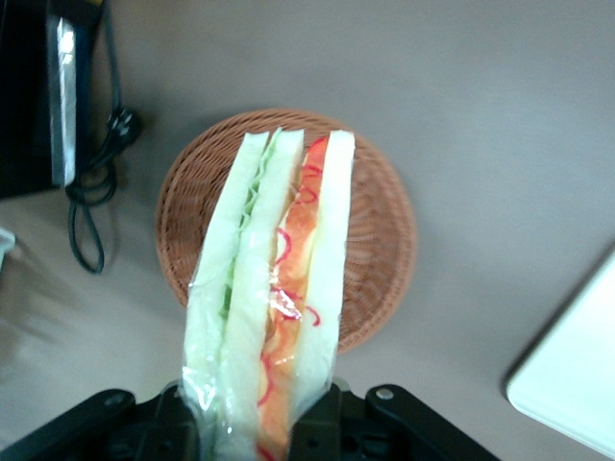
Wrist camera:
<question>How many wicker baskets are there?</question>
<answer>There is one wicker basket.</answer>
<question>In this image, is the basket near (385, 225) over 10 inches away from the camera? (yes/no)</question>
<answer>Yes.</answer>
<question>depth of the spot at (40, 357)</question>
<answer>Around 22.3 inches.</answer>
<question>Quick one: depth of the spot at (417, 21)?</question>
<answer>Around 15.1 inches.</answer>
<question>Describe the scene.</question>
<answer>A black gripper holds a sandwich in clear plastic wrapping above a round brown wicker basket on a grey surface. A black object and a coiled black cable are at the upper left. Part of a white object with a rounded corner shows at the lower right.</answer>
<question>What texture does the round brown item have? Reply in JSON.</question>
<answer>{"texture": "woven"}</answer>
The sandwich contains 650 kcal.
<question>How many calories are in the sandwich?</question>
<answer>650 kcal</answer>
